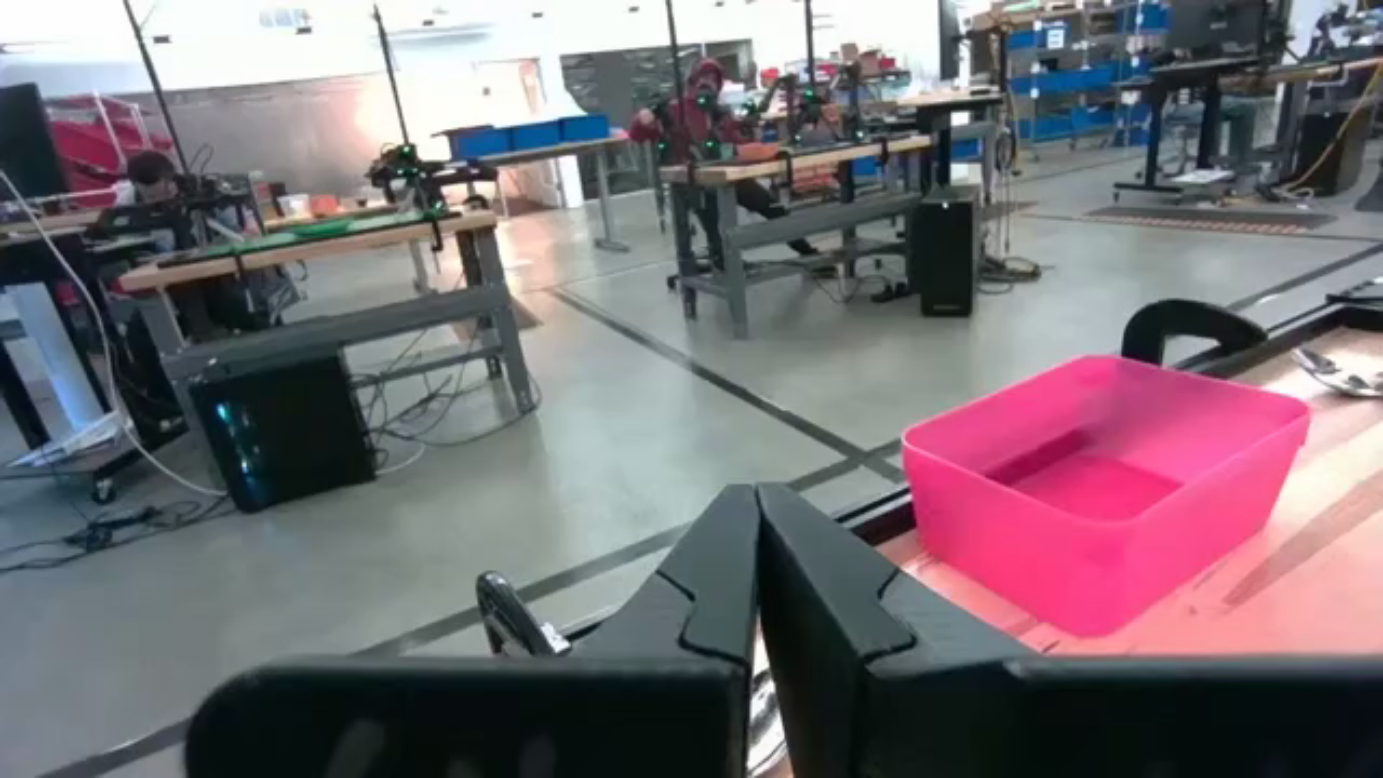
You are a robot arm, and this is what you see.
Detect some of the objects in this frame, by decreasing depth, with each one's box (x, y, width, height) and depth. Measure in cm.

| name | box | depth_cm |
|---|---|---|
| blue storage bin | [508, 121, 54, 30] | 358.4 |
| black computer tower | [905, 186, 76, 132] | 349.4 |
| blue storage bin | [447, 130, 63, 32] | 346.5 |
| wooden top workbench | [659, 136, 272, 50] | 328.6 |
| black computer tower | [190, 354, 184, 158] | 247.4 |
| wooden top workbench | [119, 212, 378, 80] | 227.0 |
| metal spoon | [1292, 348, 91, 52] | 52.5 |
| pink plastic bin | [903, 357, 407, 281] | 42.6 |
| wooden top workbench | [880, 328, 503, 327] | 33.5 |

